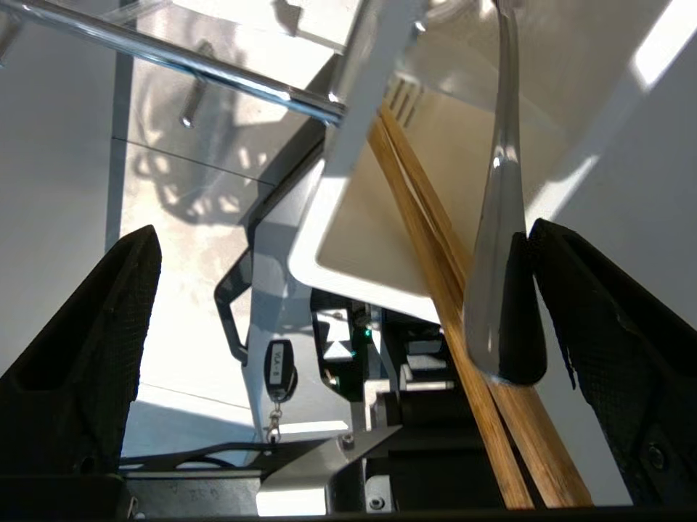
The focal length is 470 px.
How far does the surface at (131, 209) lie from the point of view of this shot? I need it in centimeters. Reply in plain English.

In camera coordinates, the surface at (131, 209) has a depth of 85.4 cm.

What is the distance between the surface at (258, 465) and the surface at (245, 203), measured point to point? I need it in centimeters. Reply in plain English.

The real-world distance between the surface at (258, 465) and the surface at (245, 203) is approximately 56.0 cm.

What is the depth value of the surface at (384, 275)? I need it in centimeters. Reply in plain English.

Looking through the camera, the surface at (384, 275) is about 18.3 cm away.

In this picture, how far from the camera is the surface at (258, 465)? I need it in centimeters. Reply in plain English.

In camera coordinates, the surface at (258, 465) has a depth of 37.4 cm.

From the surface at (384, 275), how far is the surface at (239, 206)? I need it in centimeters. Reply in plain English.

The distance of the surface at (384, 275) from the surface at (239, 206) is about 71.0 cm.

Find the depth of the surface at (261, 163). I need it in centimeters. Reply in plain English.

The surface at (261, 163) appears at a camera distance of 80.2 cm.

Checking: how far is the surface at (261, 163) from the surface at (131, 209)? I need it in centimeters. Reply in plain English.

The direct distance between the surface at (261, 163) and the surface at (131, 209) works out to 27.0 cm.

How far from the camera would you say the surface at (239, 206) is? I need it in centimeters. Reply in plain English.

Seen from the camera, the surface at (239, 206) lies at a depth of 85.1 cm.

